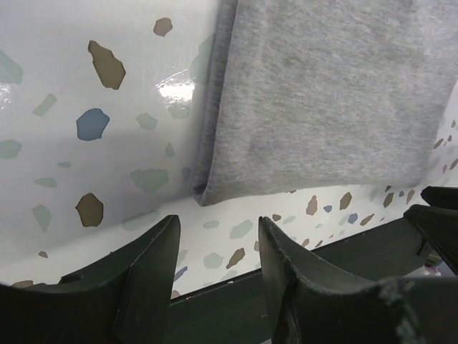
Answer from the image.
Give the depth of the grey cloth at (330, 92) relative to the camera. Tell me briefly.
Roughly 16.7 centimetres.

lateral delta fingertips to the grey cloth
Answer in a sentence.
It comes to 6.7 centimetres right.

